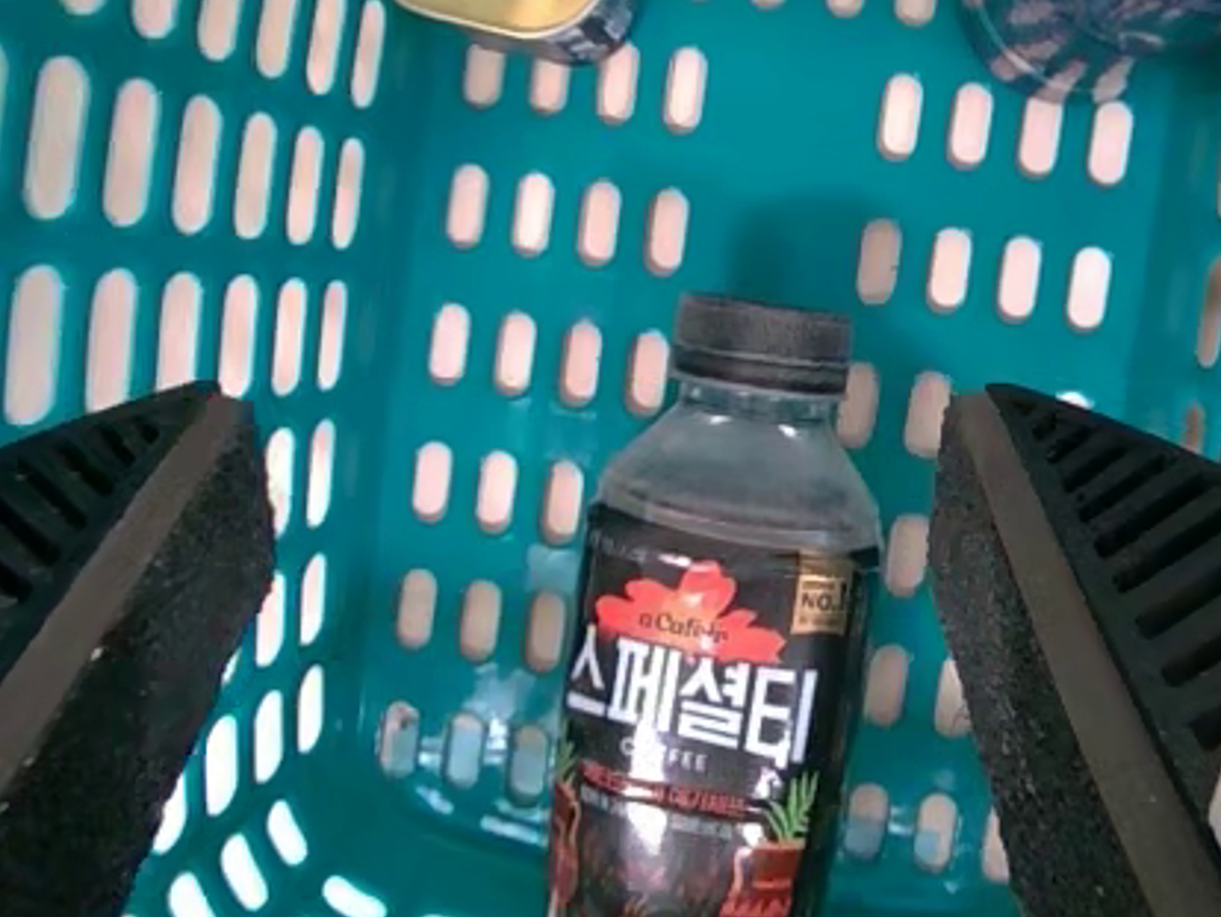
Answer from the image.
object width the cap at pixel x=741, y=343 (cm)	1.8
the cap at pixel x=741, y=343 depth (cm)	24.5
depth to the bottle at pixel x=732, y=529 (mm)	234
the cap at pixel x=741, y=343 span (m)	0.039
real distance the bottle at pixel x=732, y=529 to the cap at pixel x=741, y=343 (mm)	39
